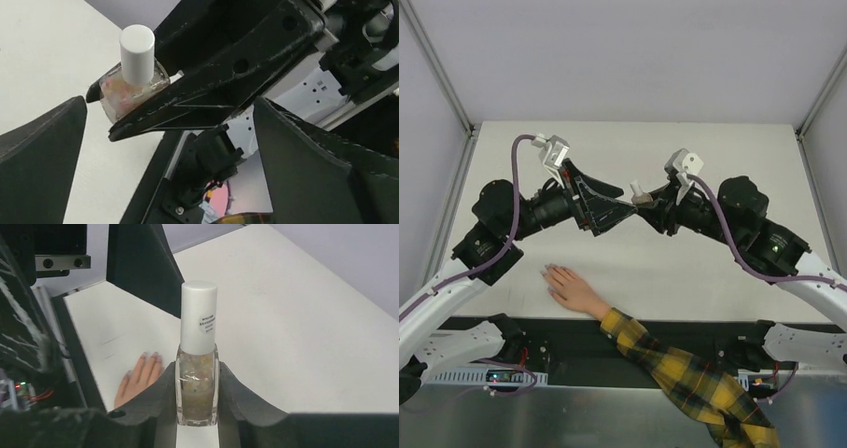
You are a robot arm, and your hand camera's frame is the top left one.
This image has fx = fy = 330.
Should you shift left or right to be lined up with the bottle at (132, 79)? Left
